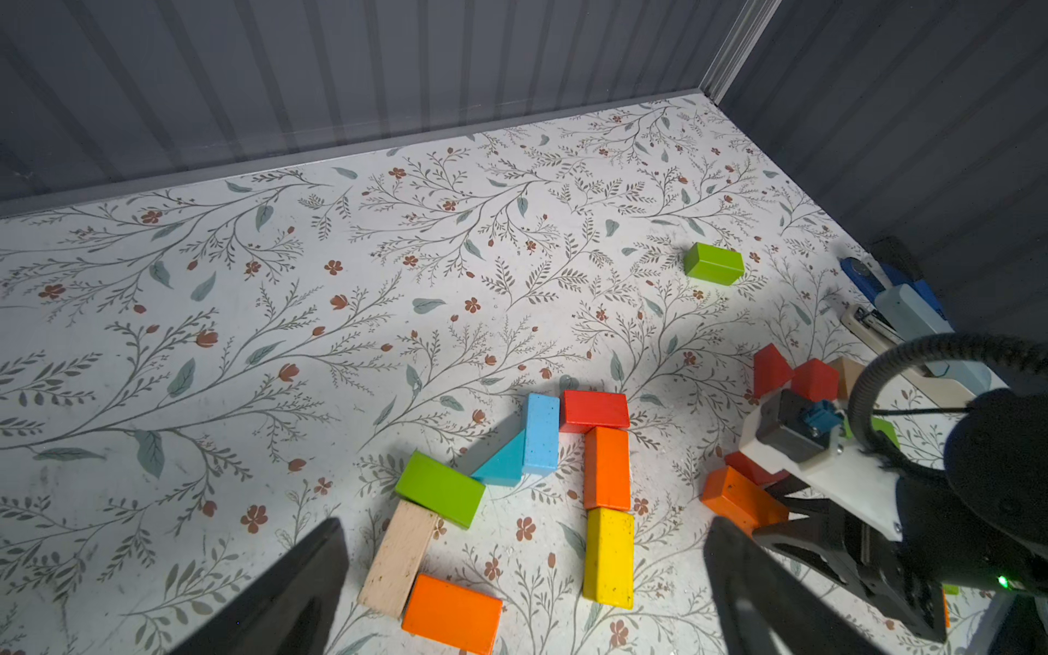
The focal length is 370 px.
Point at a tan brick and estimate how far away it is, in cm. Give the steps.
Location: (400, 558)
Edge pixels: (378, 549), (419, 568)
Size in pixels = √((419 - 378)² + (568 - 549)²) = 45 px
Physical size ≈ 3.0 cm
Distance from the camera = focal length · physical size / size in pixels = 370 · 3.0 / 45 = 24.7 cm
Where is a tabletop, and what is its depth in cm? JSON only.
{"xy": [284, 317], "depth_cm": 33.2}
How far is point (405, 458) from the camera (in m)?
0.30
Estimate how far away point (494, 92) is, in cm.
52.6
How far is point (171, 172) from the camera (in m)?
0.40
